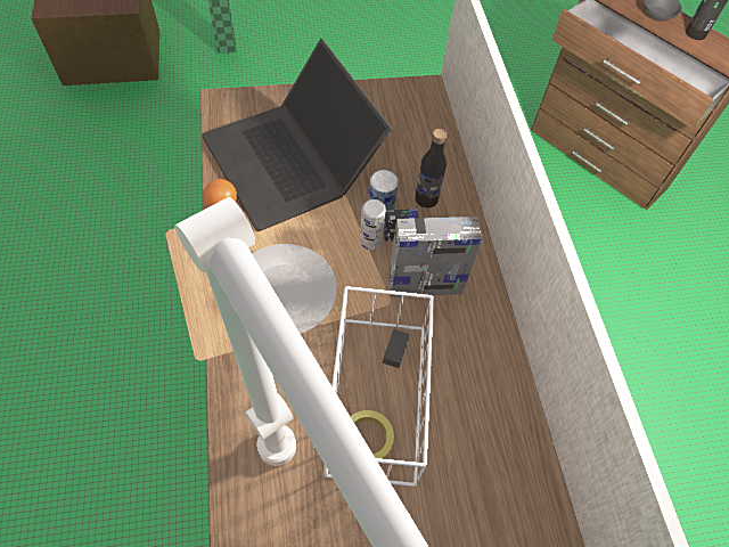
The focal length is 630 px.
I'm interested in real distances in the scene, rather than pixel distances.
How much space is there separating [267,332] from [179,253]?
93.3cm

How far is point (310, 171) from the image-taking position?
159.9 cm

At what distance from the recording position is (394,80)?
1808mm

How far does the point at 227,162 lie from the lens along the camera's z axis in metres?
1.603

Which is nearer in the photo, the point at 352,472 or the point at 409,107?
the point at 352,472

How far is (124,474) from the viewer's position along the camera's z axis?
2.075 metres

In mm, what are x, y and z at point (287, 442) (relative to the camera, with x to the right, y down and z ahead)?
(-148, 326, 1215)

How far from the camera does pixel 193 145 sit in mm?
2831

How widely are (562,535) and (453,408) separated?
0.309m

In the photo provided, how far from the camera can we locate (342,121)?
1558mm

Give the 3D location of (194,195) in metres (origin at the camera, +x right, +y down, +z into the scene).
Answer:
(-0.724, -0.331, 2.685)

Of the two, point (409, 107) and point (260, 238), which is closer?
point (260, 238)

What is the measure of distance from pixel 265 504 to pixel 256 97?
3.554 feet

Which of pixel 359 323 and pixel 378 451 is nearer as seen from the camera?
pixel 378 451

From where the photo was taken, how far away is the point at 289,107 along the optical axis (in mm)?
1693

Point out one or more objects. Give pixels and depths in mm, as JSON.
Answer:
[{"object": "can", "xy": [384, 188], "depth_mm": 1442}, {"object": "laptop", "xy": [301, 144], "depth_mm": 1647}, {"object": "box", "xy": [433, 254], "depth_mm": 1292}, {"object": "bottle", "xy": [432, 172], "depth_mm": 1458}]

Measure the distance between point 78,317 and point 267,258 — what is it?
125.1cm

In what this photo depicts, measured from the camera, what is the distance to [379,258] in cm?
148.7
